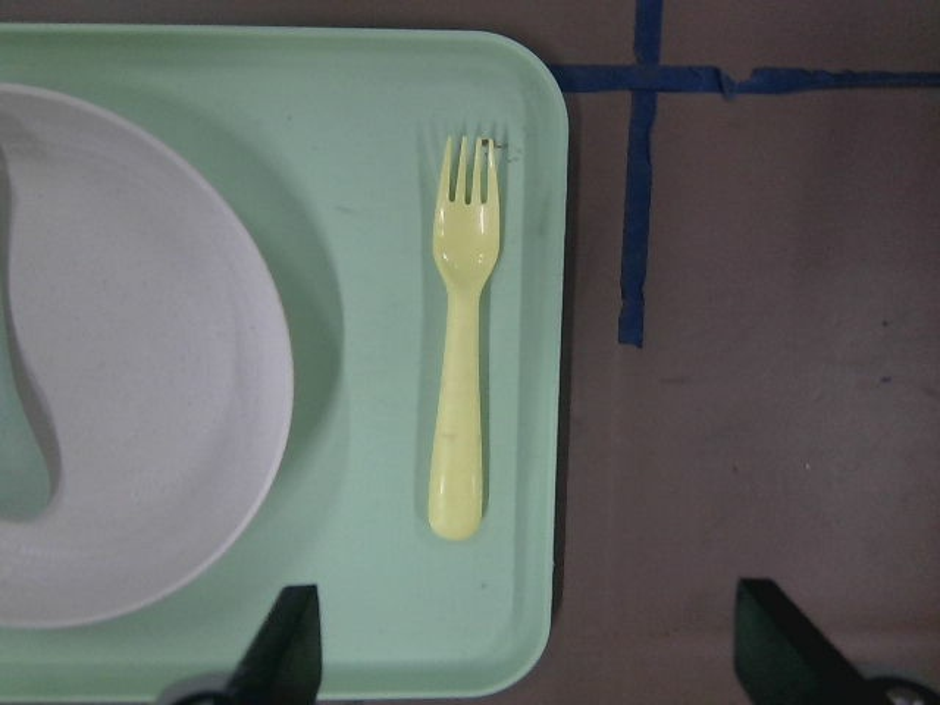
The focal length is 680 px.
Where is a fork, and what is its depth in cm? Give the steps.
Location: (464, 216)
Edges: (461, 538), (468, 149)
Size in pixels = sqrt((468 - 461)^2 + (538 - 149)^2) = 389 px
Physical size: about 15.6 cm
Distance from the camera = focal length * physical size / size in pixels = 680 * 15.6 / 389 = 27.3 cm
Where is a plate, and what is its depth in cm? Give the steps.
Location: (149, 315)
Edges: (146, 132), (146, 604)
Size in pixels = 604 - 132 = 472 px
Physical size: about 17.5 cm
Distance from the camera = focal length * physical size / size in pixels = 680 * 17.5 / 472 = 25.2 cm
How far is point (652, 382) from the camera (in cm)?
27.8
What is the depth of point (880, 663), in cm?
30.7
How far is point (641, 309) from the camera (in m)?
0.272
